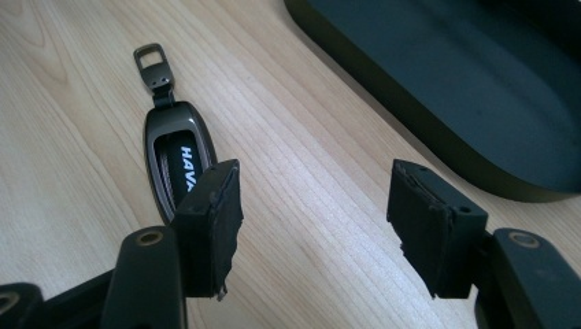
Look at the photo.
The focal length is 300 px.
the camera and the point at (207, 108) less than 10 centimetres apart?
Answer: No.
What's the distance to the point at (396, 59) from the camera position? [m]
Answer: I'd say 0.229 metres.
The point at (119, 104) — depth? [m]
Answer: Estimated at 0.208 metres.
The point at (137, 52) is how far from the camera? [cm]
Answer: Its depth is about 21.9 centimetres.
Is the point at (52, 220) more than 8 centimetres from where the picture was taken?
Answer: Yes.
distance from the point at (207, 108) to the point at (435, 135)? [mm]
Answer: Looks like 154 millimetres.
